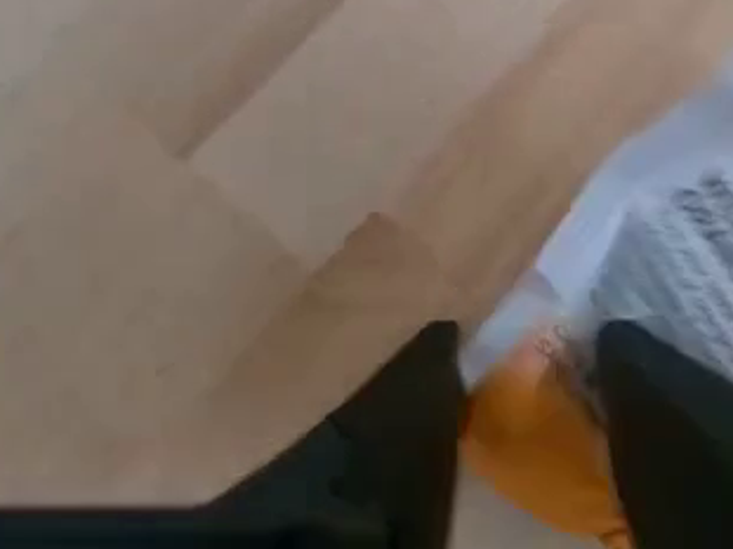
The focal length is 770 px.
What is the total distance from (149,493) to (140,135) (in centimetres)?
4.6

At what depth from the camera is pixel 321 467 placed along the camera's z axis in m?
0.067

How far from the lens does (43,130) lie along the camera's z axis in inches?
3.72

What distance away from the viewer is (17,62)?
0.304 feet

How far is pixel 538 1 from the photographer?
90 mm

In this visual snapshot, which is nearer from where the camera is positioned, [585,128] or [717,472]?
[717,472]

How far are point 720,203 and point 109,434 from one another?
8.1 centimetres

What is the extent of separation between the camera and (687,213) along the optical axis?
8.5 cm

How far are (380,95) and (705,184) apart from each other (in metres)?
0.040

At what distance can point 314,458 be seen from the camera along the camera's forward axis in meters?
0.069

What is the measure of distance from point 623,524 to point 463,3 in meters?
0.067

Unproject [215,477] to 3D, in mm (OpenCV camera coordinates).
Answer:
(-19, 26, 104)

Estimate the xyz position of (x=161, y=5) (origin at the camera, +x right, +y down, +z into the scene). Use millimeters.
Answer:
(-24, -32, 91)

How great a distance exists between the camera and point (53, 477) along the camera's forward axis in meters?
0.104

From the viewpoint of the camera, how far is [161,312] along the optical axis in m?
0.099

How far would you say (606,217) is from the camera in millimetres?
86

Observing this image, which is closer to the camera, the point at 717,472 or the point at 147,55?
the point at 717,472

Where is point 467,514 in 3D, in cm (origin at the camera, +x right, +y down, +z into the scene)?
(1.4, 3.3, 10.5)

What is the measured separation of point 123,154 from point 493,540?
0.229 ft

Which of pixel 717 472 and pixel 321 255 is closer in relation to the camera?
pixel 717 472

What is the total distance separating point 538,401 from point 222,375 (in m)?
0.040
